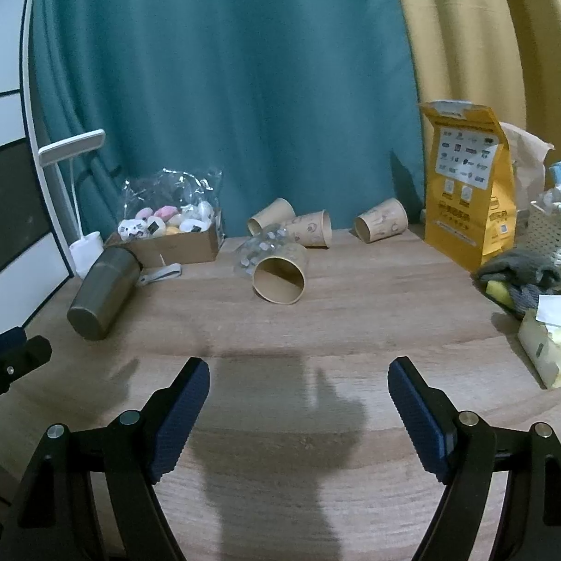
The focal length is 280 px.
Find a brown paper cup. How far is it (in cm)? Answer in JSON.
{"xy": [281, 277], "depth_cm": 43.5}
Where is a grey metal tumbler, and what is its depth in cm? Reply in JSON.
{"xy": [103, 293], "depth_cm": 35.7}
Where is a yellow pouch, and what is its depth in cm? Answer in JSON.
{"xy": [469, 189], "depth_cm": 35.1}
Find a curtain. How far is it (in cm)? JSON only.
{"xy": [364, 166], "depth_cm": 52.2}
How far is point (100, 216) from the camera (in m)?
0.562
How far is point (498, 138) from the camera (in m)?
0.278
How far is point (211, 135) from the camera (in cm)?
51.4
